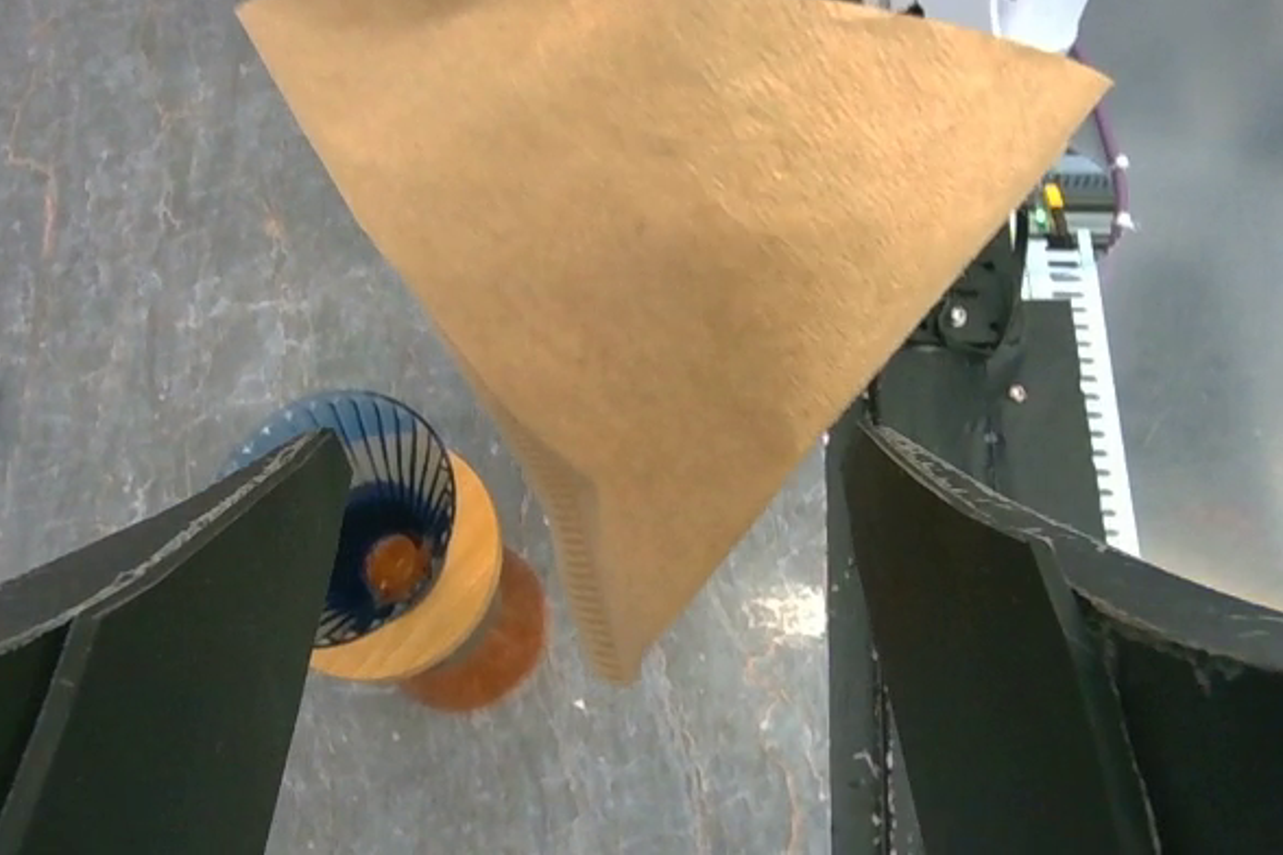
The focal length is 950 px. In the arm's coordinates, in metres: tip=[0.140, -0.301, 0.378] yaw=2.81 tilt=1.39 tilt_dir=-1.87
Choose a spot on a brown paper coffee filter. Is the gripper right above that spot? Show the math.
Brown paper coffee filter: pixel (638, 151)
Spot straight below the gripper: (593, 451)
Error right in the picture ≈ 0.015 m
Error up in the picture ≈ 0.012 m
Picture right, in the arm's axes = (cos(yaw), sin(yaw)) = (cos(2.81), sin(2.81)) = (-0.946, 0.326)
Picture up, in the arm's axes = (-sin(yaw), cos(yaw)) = (-0.326, -0.946)
Move = error right × picture right + error up × picture up = 0.015 × (-0.946, 0.326) + 0.012 × (-0.326, -0.946) = (-0.018, -0.006) m
New position = tip + move = (0.140, -0.301) + (-0.018, -0.006) = (0.122, -0.307) m
Length of the move = √((-0.018)² + (-0.006)²) = 0.019 m
Lined up (within 0.02 m)? 0.019 < 0.02, so yes
